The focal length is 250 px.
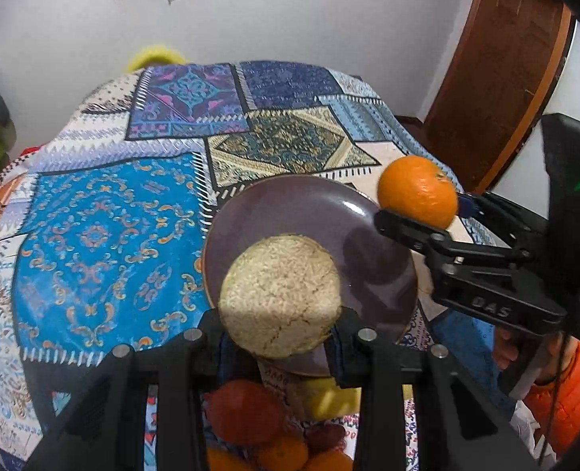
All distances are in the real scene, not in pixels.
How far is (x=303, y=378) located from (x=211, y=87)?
482mm

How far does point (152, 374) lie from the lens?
62 mm

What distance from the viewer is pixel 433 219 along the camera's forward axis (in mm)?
135

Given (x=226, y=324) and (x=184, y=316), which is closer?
(x=226, y=324)

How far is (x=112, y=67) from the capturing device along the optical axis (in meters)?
0.70

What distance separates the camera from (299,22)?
0.91 m

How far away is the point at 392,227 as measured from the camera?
0.471 feet

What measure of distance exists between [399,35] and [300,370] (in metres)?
1.85

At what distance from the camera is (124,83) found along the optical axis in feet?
1.01

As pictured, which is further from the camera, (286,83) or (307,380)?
(286,83)

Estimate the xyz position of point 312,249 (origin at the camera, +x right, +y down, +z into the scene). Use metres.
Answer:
(0.009, 0.006, 0.095)

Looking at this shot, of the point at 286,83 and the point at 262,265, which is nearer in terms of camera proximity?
the point at 262,265

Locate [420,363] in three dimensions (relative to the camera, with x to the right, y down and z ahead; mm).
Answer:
(45, 44, 67)

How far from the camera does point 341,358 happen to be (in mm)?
73

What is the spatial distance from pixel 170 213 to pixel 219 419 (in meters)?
0.19

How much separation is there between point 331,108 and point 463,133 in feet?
5.72

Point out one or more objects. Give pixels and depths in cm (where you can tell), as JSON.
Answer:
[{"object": "yellow fruit", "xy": [329, 402], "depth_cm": 13.2}, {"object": "wooden door", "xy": [497, 80]}, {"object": "red tomato", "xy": [245, 412], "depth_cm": 11.5}, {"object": "purple plate", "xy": [305, 208], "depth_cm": 24.5}, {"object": "patchwork-covered table", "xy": [113, 228], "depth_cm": 19.7}]

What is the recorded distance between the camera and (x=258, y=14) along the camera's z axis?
80.7 centimetres
